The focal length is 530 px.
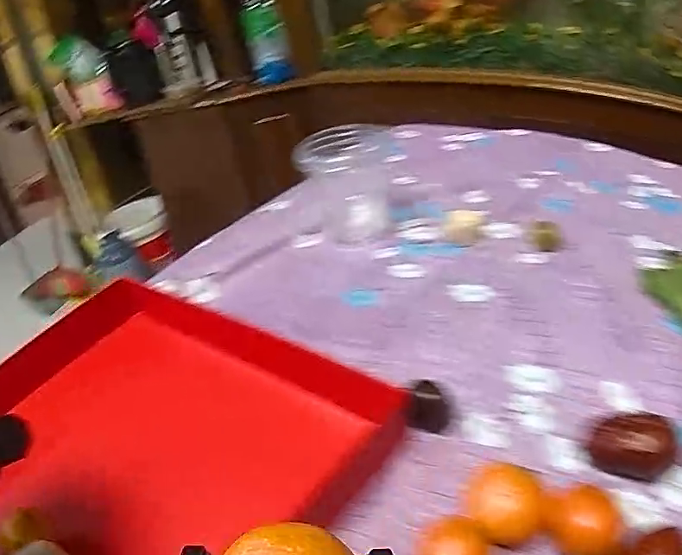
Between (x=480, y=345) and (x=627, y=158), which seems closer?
(x=480, y=345)

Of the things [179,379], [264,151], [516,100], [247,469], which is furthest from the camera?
[264,151]

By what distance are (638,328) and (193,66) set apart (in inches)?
67.99

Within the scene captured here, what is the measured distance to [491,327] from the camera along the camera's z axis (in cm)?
32.6

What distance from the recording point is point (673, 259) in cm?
33.8

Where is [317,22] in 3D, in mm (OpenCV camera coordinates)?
(-47, -756, 1425)

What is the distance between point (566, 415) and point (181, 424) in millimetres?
209

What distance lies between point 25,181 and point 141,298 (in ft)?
13.669

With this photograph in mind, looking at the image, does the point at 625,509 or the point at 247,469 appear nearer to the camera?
the point at 625,509

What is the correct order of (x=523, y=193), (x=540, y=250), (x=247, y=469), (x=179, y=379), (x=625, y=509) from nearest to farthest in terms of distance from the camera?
(x=625, y=509) < (x=247, y=469) < (x=179, y=379) < (x=540, y=250) < (x=523, y=193)

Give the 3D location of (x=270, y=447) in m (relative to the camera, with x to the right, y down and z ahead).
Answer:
(-0.035, 0.085, 0.256)

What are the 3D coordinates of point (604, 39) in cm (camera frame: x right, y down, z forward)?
(63.6, -62.0, 109.0)

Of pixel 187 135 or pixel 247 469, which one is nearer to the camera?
pixel 247 469

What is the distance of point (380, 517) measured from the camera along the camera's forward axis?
0.705ft

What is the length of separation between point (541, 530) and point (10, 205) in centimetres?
387.6

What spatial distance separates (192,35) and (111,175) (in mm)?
696

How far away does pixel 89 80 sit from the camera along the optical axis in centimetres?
167.4

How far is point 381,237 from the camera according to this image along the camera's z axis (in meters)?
0.446

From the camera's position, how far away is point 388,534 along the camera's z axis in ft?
0.677

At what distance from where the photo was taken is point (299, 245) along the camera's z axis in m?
0.454

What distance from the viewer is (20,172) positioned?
368.0cm

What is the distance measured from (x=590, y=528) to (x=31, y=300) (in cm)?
244.4

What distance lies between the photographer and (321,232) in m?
0.470
